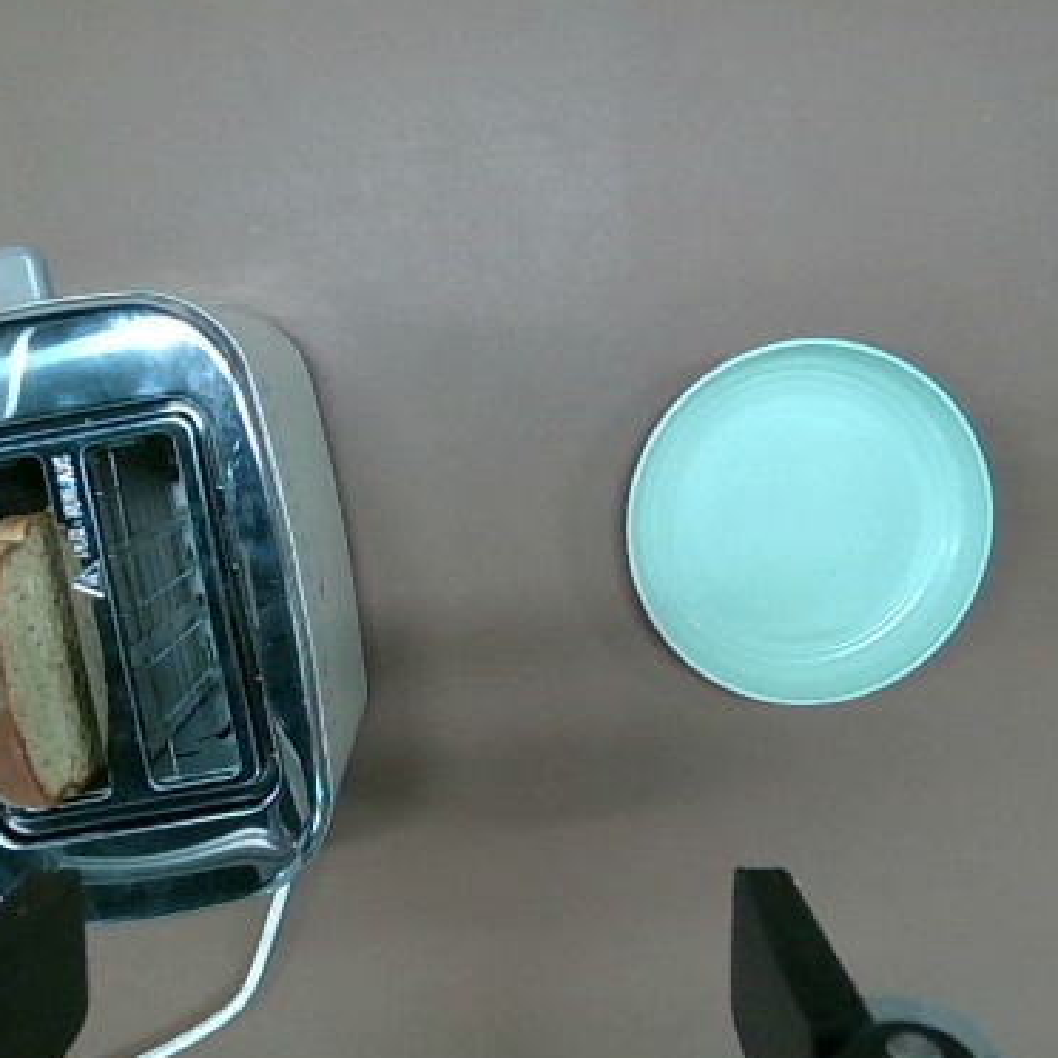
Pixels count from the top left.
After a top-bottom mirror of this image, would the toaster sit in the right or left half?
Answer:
Left
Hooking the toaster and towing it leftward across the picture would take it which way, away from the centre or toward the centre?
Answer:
Away from the centre
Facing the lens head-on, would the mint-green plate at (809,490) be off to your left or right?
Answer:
Left
